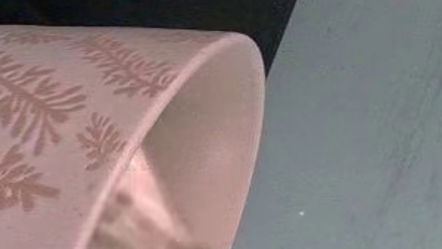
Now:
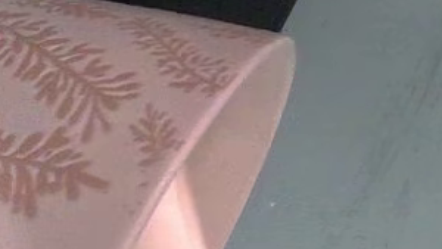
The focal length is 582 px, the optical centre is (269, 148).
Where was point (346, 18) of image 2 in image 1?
[352, 18]
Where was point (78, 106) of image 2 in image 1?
[30, 124]
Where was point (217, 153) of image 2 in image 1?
[207, 161]
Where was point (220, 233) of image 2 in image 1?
[221, 239]
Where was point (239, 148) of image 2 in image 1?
[227, 153]
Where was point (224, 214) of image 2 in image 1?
[224, 220]
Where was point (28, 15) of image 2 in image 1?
out of view
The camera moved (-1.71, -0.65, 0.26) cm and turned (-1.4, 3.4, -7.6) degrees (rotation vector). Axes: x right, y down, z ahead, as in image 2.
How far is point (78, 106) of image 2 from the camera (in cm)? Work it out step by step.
Same point in image 1: (30, 124)
Lens distortion: small
With the camera's turn undone = (30, 124) rotated by (1.4, -3.4, 7.6) degrees = (-5, 74)
Parallax in x = -5 − 78 = -83 px
Pixels from centre = -5 − 269 = -274 px
Depth = (focal length × move right − pixels from centre × move ahead) ÷ parallax = (582 × (-1.71) − (-274) × 0.26) ÷ (-83) = (-995.22 − (-71.24)) ÷ (-83) = -923.98 ÷ (-83) = 11.1 cm
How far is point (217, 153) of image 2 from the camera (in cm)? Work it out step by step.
Same point in image 1: (207, 161)
Lens distortion: small
With the camera's turn undone = (207, 161) rotated by (1.4, -3.4, 7.6) degrees = (172, 136)
Parallax in x = 172 − 217 = -45 px
Pixels from centre = 172 − 269 = -97 px
Depth = (focal length × move right − pixels from centre × move ahead) ÷ parallax = (582 × (-1.71) − (-97) × 0.26) ÷ (-45) = (-995.22 − (-25.22)) ÷ (-45) = -970 ÷ (-45) = 21.6 cm
